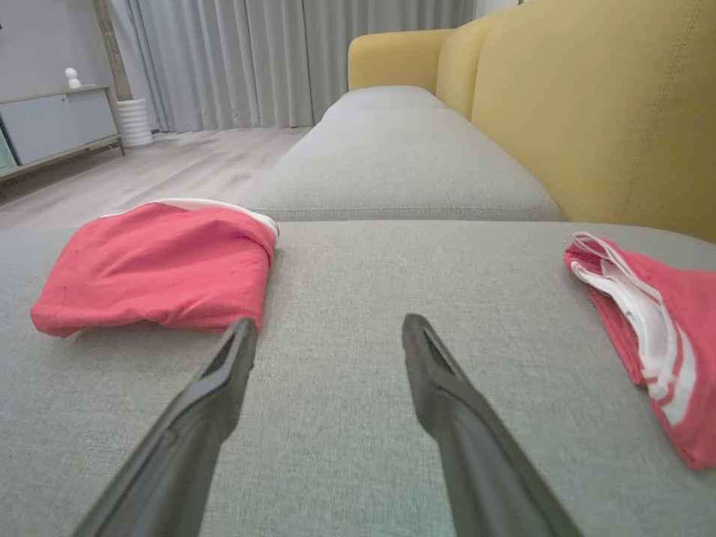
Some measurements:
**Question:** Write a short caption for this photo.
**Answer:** A gripper reaches over a grey sofa seat with folded red fabric on either side.

**Question:** Give the depth of the point at (180, 263) relative to the camera. Answer in a sentence.
**Answer:** That's 27.0 cm.

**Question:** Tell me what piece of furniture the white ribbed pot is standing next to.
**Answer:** a low cabinet

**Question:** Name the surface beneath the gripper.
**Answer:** a grey fabric sofa seat

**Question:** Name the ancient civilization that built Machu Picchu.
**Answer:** the Inca

